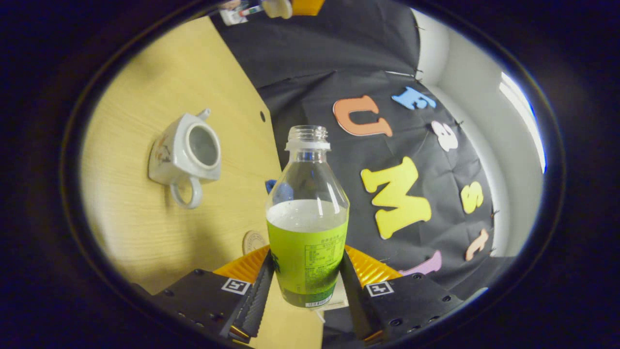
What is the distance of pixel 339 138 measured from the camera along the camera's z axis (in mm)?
735

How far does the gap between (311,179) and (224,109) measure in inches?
12.32

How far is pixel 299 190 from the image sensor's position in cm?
10.2

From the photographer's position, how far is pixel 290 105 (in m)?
0.819

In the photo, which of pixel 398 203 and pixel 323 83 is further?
pixel 323 83

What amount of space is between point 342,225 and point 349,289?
0.057 meters

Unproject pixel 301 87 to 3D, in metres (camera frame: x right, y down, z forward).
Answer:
(-0.064, -0.679, 0.863)

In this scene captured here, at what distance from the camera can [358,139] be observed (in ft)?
2.408

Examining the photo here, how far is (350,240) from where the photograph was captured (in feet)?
1.884

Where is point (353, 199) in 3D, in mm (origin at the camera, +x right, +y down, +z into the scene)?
(178, 101, 631)

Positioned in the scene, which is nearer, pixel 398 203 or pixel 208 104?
pixel 208 104

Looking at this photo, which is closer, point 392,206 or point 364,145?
point 392,206

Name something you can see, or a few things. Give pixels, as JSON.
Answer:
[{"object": "water bottle", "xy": [307, 227]}, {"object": "lid", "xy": [280, 7]}]

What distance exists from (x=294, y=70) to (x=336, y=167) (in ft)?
2.587

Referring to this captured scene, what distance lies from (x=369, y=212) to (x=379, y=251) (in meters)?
0.203

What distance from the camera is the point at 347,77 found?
90.6 cm

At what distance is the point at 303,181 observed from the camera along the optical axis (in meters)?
0.104

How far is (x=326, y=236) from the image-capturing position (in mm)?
94
